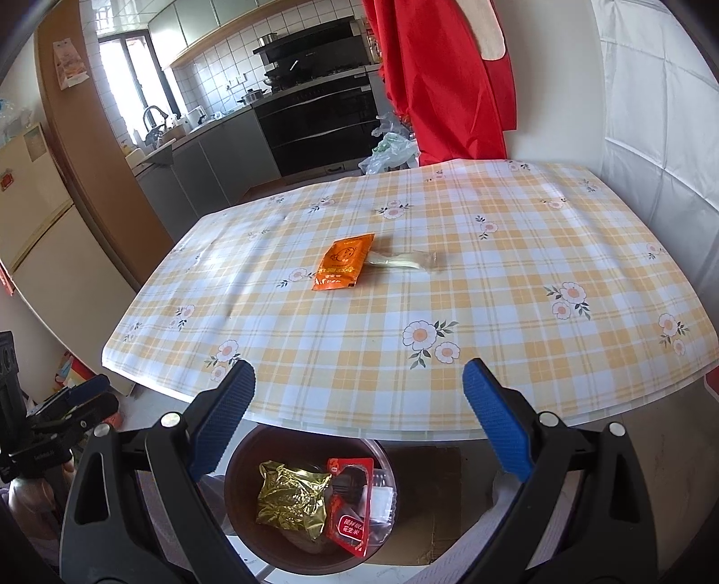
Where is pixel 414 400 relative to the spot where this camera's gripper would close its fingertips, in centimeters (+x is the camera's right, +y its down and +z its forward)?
(5.1, 7.3, 12.1)

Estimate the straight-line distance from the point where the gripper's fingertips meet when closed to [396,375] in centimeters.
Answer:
15.9

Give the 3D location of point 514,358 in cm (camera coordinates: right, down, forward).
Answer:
(16.0, 7.3, 24.9)

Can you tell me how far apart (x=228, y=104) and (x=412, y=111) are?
8.325 ft

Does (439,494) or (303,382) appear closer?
(303,382)

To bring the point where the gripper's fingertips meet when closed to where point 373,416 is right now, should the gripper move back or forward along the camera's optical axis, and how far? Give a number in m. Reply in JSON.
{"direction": "forward", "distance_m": 0.119}

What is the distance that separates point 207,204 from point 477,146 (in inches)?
68.86

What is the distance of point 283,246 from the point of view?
0.51 meters

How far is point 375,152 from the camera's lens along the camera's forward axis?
1.31 metres

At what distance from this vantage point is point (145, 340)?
0.42 m

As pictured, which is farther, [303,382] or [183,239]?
[183,239]

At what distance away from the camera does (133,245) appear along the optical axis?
100.0cm

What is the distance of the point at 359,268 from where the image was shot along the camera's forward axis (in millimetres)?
377

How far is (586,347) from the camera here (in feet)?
0.73

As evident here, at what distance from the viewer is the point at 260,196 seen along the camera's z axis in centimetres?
205.7

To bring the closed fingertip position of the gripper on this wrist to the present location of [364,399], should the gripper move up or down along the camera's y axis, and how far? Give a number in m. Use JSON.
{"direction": "down", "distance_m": 0.076}

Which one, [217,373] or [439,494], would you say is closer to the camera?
[217,373]

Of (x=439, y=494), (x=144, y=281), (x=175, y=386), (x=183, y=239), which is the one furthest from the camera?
(x=144, y=281)

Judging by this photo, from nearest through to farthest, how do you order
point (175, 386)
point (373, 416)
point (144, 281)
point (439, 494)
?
point (373, 416) < point (175, 386) < point (439, 494) < point (144, 281)

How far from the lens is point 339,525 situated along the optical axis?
244mm

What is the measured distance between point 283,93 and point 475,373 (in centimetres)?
215.0

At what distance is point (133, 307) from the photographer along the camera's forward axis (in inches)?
20.97

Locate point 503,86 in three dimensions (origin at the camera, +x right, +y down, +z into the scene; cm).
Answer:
(29.6, -41.5, 40.0)

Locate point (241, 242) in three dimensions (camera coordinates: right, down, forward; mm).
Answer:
(-269, -103, 580)

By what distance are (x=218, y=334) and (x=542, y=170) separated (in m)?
0.73

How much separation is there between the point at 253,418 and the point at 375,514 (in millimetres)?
189

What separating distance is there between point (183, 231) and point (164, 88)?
1.83m
